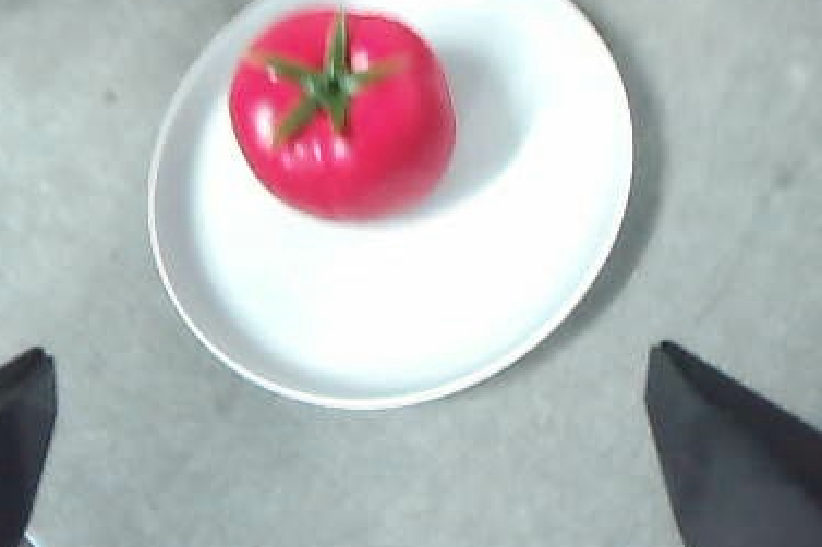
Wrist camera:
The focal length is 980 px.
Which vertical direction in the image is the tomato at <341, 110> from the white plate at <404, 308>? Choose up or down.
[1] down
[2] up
2
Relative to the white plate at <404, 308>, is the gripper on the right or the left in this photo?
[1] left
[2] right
1
